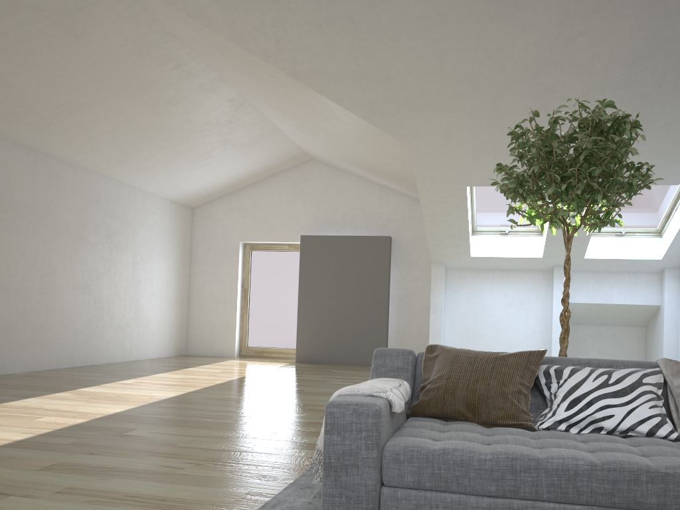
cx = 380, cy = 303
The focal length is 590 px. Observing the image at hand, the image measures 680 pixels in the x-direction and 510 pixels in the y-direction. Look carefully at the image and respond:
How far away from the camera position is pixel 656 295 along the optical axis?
8.76 metres

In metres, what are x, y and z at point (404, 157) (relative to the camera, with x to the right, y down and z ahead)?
(0.30, -1.81, 7.32)

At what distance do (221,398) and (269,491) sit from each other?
3124 millimetres

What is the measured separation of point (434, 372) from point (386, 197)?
320 inches

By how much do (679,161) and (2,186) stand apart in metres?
7.67

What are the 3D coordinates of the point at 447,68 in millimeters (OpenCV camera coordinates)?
(628, -2205, 5511)

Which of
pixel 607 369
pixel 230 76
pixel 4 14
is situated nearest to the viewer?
pixel 607 369

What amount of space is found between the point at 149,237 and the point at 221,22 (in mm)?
5305

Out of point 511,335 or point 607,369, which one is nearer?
point 607,369

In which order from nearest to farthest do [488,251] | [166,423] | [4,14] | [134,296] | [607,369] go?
1. [607,369]
2. [166,423]
3. [4,14]
4. [488,251]
5. [134,296]

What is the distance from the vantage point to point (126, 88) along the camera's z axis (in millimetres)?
6736

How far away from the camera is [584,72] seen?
5.38 metres

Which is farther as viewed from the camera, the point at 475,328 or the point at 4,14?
the point at 475,328

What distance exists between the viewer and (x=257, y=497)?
8.77 feet

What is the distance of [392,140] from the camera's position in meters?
6.67

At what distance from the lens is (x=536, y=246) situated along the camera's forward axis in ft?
28.6

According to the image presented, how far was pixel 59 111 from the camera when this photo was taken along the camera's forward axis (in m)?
6.73

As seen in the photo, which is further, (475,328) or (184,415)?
(475,328)

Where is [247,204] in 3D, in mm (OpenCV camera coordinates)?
(-2480, -1853, 10954)

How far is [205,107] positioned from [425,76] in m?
3.47

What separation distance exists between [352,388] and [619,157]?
1.68m

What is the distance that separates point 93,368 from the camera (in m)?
8.09

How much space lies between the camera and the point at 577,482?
6.17 feet
